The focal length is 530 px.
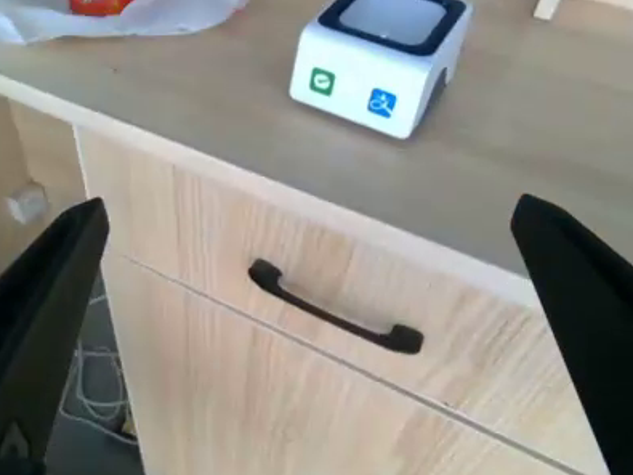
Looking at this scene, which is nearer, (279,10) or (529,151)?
(529,151)

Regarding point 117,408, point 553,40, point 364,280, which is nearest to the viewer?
point 364,280

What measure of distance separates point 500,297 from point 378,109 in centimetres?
14.5

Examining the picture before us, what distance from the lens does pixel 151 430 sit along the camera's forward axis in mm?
760

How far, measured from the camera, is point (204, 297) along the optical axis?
0.445 metres

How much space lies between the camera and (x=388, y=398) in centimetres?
43.1

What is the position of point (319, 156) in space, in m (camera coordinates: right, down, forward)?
(0.002, -0.053, 0.352)

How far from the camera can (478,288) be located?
1.017ft

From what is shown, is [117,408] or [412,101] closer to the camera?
[412,101]

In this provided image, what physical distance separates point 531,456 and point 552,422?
0.170 feet

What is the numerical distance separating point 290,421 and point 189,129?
0.326m

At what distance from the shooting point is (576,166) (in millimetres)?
383

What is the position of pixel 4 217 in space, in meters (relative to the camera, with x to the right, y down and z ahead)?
(-0.849, -0.053, 1.374)

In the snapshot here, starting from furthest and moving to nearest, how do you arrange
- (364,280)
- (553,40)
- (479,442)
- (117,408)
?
(117,408)
(553,40)
(479,442)
(364,280)

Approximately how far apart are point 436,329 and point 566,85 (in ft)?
0.827

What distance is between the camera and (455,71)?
1.477 feet

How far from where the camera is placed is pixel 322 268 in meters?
0.356

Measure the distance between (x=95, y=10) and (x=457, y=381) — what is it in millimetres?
402

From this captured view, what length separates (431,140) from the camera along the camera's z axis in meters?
0.381

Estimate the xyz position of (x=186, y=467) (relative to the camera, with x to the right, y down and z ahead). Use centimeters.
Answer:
(-20.3, 36.1, 81.2)

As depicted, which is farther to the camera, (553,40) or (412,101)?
(553,40)

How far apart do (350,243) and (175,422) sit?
19.25 inches

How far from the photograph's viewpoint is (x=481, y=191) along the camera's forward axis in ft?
1.148
